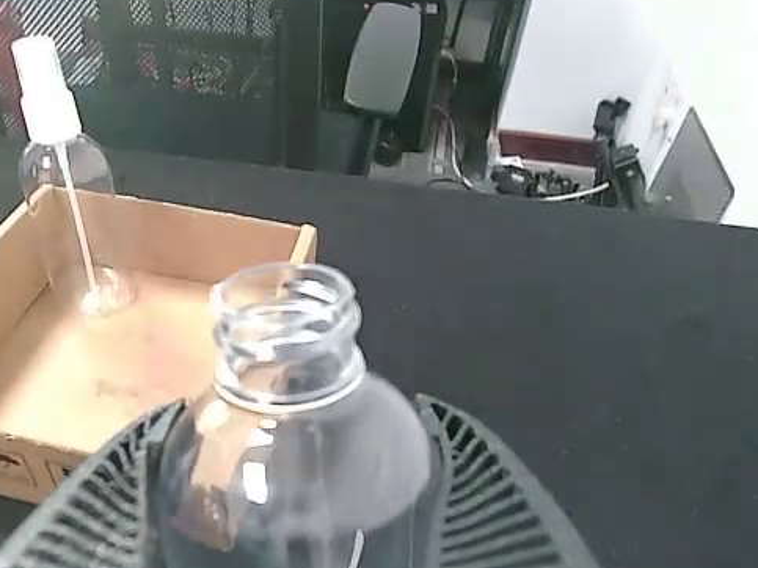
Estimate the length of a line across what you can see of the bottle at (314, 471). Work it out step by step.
Real size ≈ 4.1 cm
Edge pixels: (159, 471), (432, 471)
Size in the image = 432 - 159 = 273 px
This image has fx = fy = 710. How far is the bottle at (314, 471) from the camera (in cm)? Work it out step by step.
Depth = focal length · real size / size in the image = 710 · 4.1 / 273 = 10.7 cm
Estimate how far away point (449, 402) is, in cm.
33.8
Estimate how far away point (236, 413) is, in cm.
10.2
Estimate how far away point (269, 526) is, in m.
0.097
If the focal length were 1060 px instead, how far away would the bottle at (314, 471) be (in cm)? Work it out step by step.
Depth = focal length · real size / size in the image = 1060 · 4.1 / 273 = 15.9 cm
